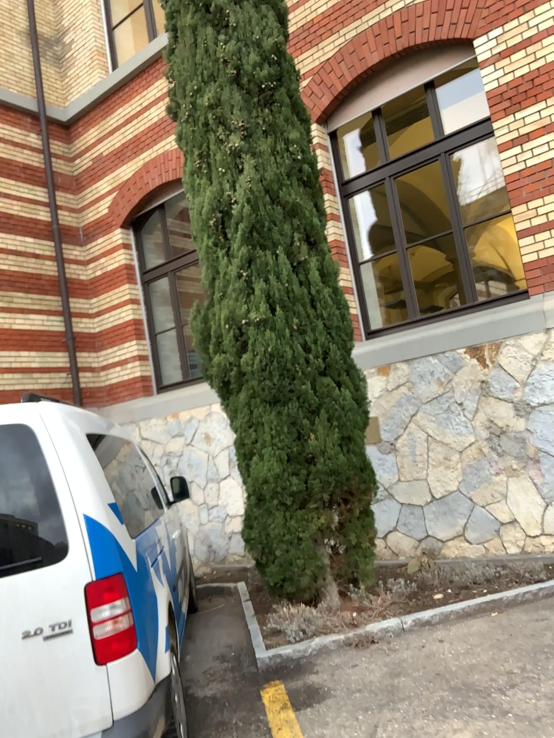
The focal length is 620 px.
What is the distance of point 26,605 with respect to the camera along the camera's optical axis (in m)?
2.22

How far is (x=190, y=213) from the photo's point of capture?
16.2 feet

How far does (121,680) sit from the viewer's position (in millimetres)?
2312

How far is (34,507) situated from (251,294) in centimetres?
256

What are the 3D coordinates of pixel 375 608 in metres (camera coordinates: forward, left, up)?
(4.41, -0.71, -1.76)

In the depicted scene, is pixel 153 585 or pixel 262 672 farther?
pixel 262 672

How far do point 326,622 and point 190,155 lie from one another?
3.70m

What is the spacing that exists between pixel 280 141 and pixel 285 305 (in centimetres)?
133

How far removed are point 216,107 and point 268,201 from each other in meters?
0.91

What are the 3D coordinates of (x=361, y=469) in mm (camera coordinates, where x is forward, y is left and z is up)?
(4625, -636, -815)

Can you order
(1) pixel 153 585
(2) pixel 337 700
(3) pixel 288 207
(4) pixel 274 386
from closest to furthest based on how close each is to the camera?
(1) pixel 153 585, (2) pixel 337 700, (4) pixel 274 386, (3) pixel 288 207

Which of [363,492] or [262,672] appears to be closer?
[262,672]

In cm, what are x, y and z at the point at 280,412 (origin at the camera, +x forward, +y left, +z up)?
(443, -3, -37)

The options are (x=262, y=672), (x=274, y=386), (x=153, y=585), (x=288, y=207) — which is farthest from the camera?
(x=288, y=207)

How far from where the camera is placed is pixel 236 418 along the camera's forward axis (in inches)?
185

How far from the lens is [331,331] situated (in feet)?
15.3

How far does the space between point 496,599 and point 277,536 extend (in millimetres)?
1577

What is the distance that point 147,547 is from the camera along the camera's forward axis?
3061 millimetres

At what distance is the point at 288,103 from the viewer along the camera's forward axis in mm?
4883

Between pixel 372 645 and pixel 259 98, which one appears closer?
pixel 372 645

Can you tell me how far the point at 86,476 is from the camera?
8.32 feet

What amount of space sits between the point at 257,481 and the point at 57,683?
251 centimetres

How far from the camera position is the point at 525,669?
327cm
